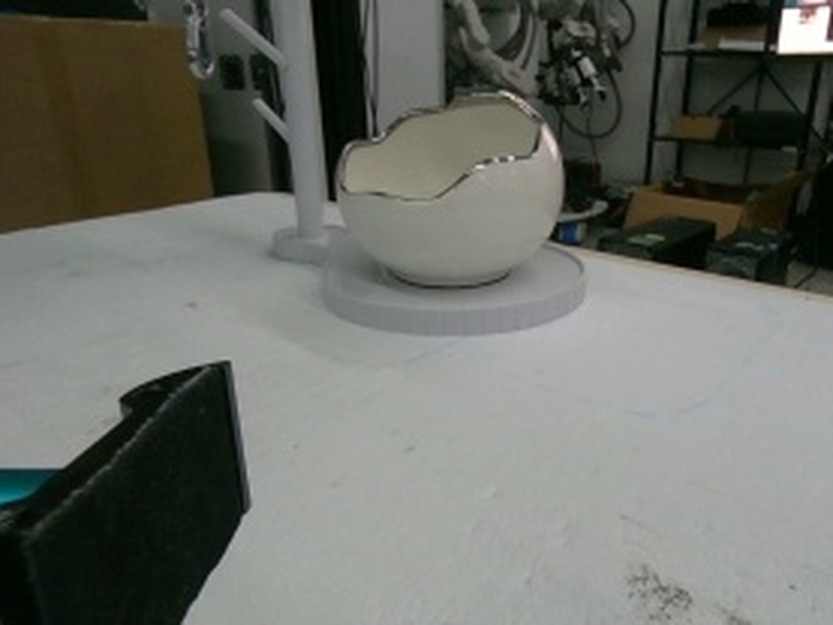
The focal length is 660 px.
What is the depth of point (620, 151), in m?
3.524
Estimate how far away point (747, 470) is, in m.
0.237
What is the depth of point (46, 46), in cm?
169.4
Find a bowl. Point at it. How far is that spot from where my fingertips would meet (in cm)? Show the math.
Where the fingertips would meet: pixel (535, 397), depth: about 11.2 cm
Bowl: pixel (494, 181), depth: about 33.7 cm
Ahead = object depth - fingertip depth = 33.7 - 11.2 = 22.5 cm
Right of the fingertips: about -0.3 cm
Down from the fingertips: about -9.8 cm
Total distance = sqrt(ahead^2 + right^2 + down^2) = sqrt(22.5^2 + (-0.3)^2 + (-9.8)^2) = 24.5 cm
